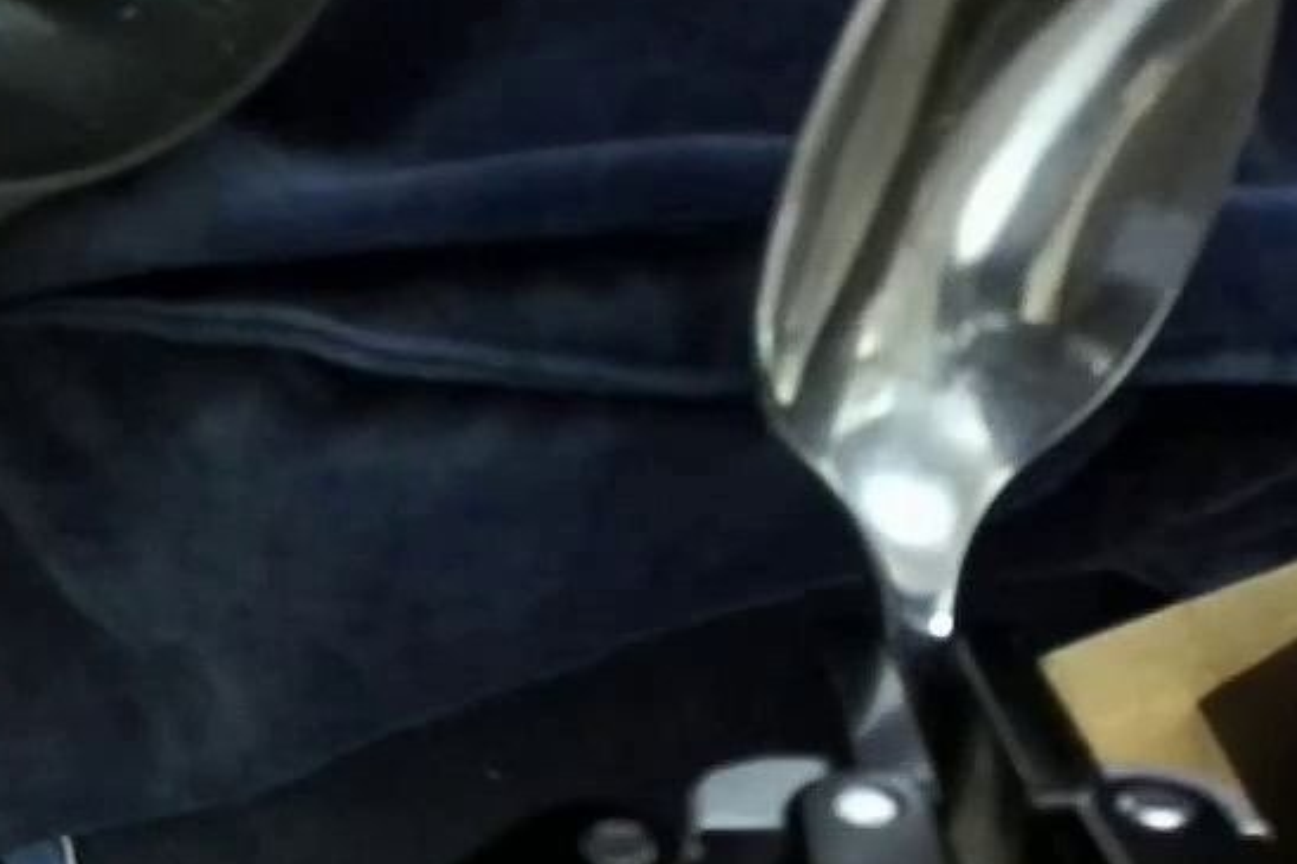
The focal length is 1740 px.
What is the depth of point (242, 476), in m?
0.190
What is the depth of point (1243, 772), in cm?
19.7
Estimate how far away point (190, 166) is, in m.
0.164
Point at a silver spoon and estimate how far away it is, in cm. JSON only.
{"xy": [1035, 102], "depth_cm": 14.7}
